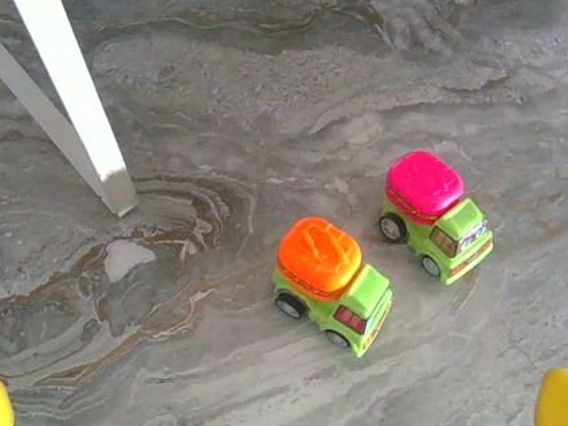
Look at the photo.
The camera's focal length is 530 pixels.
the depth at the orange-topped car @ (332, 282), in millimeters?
193 millimeters

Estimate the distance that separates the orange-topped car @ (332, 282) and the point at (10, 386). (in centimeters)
13.0 centimeters

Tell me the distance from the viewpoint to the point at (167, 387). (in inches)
8.0 inches

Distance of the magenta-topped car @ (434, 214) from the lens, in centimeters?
21.5 centimeters

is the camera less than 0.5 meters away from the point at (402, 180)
yes

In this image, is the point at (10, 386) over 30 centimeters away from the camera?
no

